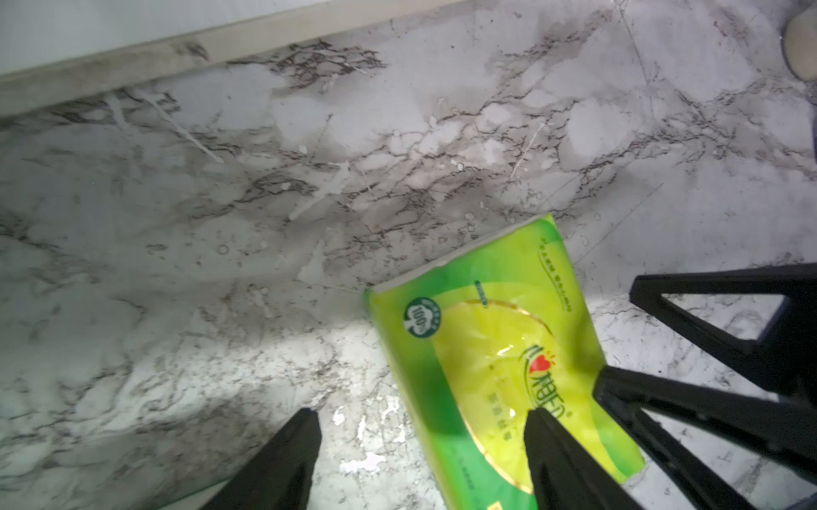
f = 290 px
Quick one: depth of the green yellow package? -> 121 mm
